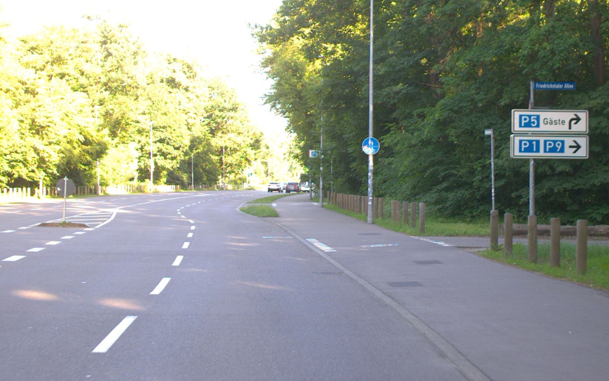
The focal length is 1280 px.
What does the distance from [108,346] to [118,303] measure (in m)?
4.26

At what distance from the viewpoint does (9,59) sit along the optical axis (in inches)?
3075

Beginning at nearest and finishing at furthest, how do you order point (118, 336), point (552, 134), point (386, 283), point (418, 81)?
point (118, 336) → point (386, 283) → point (552, 134) → point (418, 81)

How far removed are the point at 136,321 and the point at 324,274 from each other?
8353mm

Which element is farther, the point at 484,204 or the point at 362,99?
the point at 362,99

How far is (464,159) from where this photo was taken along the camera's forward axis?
4487cm

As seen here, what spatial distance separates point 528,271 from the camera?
22.0 m

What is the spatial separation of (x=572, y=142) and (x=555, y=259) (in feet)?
9.25

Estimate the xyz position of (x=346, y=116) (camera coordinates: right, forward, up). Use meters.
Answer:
(2.02, 60.95, 3.49)

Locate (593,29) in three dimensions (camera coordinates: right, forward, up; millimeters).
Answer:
(9851, 43574, 5452)

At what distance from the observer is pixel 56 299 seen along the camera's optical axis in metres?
16.7

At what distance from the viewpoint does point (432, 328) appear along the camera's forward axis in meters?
13.8

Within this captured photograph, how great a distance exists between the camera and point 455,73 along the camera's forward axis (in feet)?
154

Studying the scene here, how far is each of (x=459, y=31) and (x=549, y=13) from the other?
4.93 m

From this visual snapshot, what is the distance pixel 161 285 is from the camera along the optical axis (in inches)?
757

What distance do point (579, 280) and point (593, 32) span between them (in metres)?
22.4

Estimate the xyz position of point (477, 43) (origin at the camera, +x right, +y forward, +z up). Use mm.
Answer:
(6301, 46610, 5305)

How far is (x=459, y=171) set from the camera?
44.4 meters

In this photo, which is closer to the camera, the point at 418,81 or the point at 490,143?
the point at 490,143

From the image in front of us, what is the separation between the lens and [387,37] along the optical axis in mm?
58584

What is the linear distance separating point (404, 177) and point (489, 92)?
13213mm

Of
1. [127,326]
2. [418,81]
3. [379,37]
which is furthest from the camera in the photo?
[379,37]

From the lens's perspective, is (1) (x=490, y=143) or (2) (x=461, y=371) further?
(1) (x=490, y=143)
